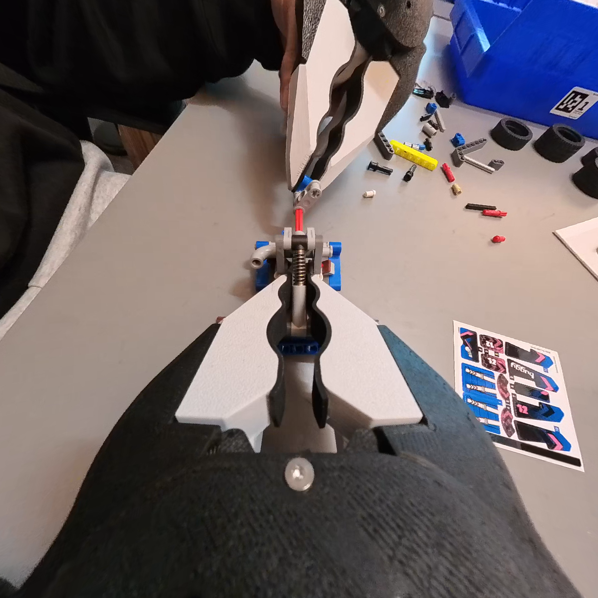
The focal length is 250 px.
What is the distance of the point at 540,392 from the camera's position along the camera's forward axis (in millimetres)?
177

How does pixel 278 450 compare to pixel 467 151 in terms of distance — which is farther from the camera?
pixel 467 151

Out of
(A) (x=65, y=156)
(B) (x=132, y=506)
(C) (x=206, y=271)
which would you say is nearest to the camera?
(B) (x=132, y=506)

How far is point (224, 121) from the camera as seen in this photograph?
248 mm

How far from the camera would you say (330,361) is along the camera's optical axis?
0.079 m

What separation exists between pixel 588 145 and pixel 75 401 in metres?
0.617

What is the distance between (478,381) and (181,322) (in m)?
0.203

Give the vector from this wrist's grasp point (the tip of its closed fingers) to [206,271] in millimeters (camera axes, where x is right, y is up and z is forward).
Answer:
(-65, 5, 24)

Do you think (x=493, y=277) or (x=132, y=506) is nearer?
(x=132, y=506)

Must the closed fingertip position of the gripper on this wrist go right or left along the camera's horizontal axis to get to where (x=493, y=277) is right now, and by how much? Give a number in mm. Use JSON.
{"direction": "right", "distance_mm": 168}

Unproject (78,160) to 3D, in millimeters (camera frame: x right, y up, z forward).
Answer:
(-227, 143, 259)

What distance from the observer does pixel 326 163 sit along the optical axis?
15.9 cm

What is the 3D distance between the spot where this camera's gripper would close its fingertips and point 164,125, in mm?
279

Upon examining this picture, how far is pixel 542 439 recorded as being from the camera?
0.534ft

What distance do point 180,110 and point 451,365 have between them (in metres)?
0.384

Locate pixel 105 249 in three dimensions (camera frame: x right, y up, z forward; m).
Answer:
(-0.132, 0.034, 0.172)

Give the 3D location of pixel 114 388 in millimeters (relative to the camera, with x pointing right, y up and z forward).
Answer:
(-102, -49, 138)

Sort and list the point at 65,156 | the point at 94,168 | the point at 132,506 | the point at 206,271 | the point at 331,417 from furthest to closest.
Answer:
the point at 94,168 → the point at 65,156 → the point at 206,271 → the point at 331,417 → the point at 132,506

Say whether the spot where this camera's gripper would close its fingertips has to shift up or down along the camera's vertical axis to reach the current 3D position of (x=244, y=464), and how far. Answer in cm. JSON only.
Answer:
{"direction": "down", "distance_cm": 4.8}

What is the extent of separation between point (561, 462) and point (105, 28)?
1.559 ft

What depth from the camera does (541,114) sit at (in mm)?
339

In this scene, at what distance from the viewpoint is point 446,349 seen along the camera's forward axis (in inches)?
7.09

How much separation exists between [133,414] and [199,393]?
0.053 feet

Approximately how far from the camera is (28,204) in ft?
0.652

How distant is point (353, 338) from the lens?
8.8 centimetres

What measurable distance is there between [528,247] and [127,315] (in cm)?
34.1
